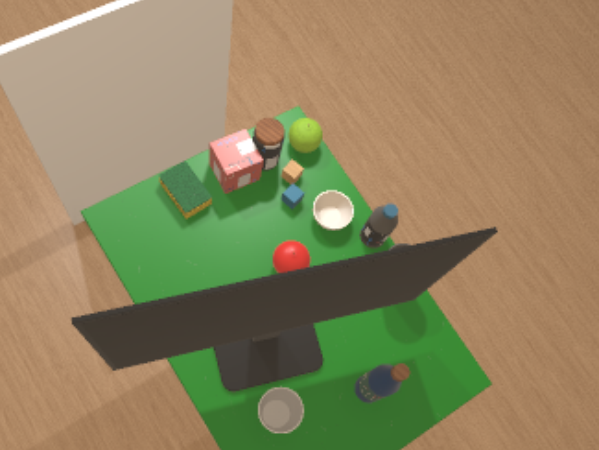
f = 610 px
Prompt: Report the depth value at the cup at <281, 410>. No need to be exact.
Response: 1.2 m

Prompt: How far away does the bottle at <380, 225> sit from the point where this was shot? No need to be exact.
Response: 1.3 m

Prompt: If I drew a straight line from the cup at <281, 410> to the bottle at <380, 225>, how long would it be? No need to be exact.
Response: 0.4 m

Prompt: whats closer to the camera the monitor at <271, 312> or the bowl at <332, 211>
Response: the monitor

Prompt: Which one is less deep in the scene, the spot at pixel <187, 163> or the spot at pixel <63, 166>?
Response: the spot at pixel <187, 163>

Prompt: nearer the camera? the spot at pixel <216, 111> or the spot at pixel <229, 177>
Response: the spot at pixel <229, 177>

Prompt: dist the bowl at <332, 211> to the monitor at <271, 312>? No need to be exact.
Response: 0.5 m

Prompt: If I'm looking through this camera, how far away is the spot at pixel <376, 227>? No need to be exact.
Response: 1.3 m

